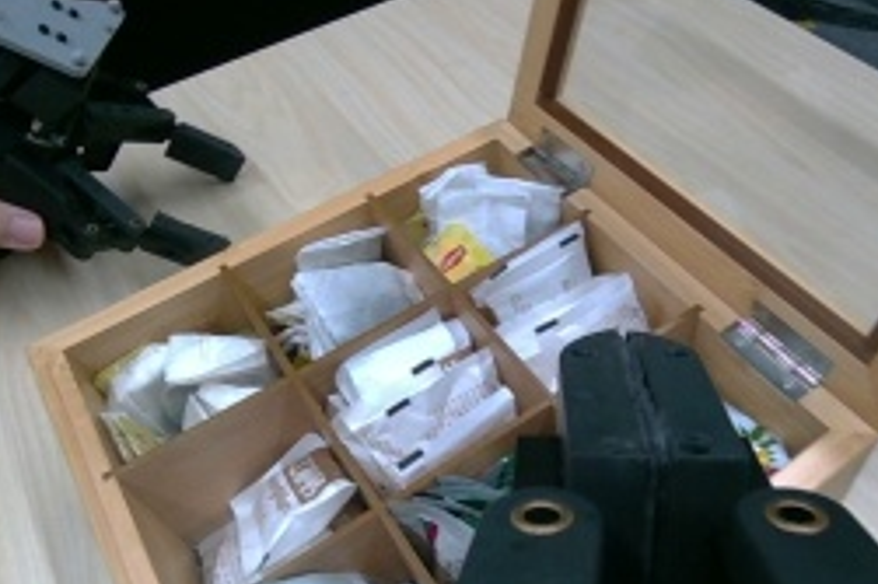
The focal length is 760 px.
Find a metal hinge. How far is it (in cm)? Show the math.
Location: (795, 368)
Opposite edges: (744, 320), (816, 386)
Apparent size = sqrt((816 - 744)**2 + (386 - 320)**2) = 98 px
Physical size ~ 3.6 cm
Depth = focal length * physical size / apparent size = 760 * 3.6 / 98 = 27.9 cm
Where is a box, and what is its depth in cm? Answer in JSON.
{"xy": [827, 326], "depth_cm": 26.5}
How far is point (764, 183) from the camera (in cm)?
28.1
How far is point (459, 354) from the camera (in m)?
0.304
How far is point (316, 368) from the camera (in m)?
0.286
